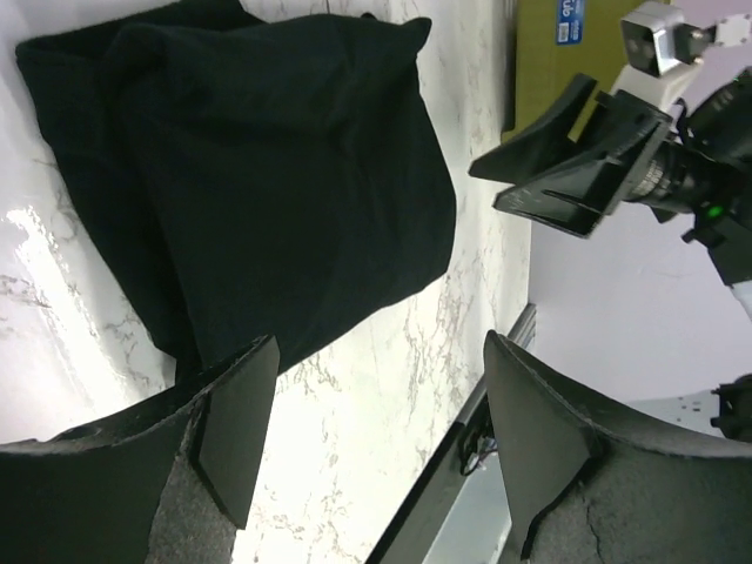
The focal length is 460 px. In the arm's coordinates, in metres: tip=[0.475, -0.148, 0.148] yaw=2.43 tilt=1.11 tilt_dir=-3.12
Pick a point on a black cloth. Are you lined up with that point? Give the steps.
Black cloth: at (254, 170)
Spot straight below the gripper: (198, 299)
Offset right in the picture ≈ 0.043 m
Offset up in the picture ≈ 0.054 m
Picture right, in the arm's axes = (cos(yaw), sin(yaw)) = (cos(2.43), sin(2.43)) = (-0.757, 0.653)
Picture up, in the arm's axes = (-sin(yaw), cos(yaw)) = (-0.653, -0.757)
Move = offset right · picture right + offset up · picture up = 0.043 · (-0.757, 0.653) + 0.054 · (-0.653, -0.757) = (-0.068, -0.013) m
Target = tip + move = (0.475, -0.148) + (-0.068, -0.013) = (0.407, -0.161) m
Distance to move = √((-0.068)² + (-0.013)²) = 0.069 m
Lined up (within 0.02 m)? 0.069 ≥ 0.02, so no
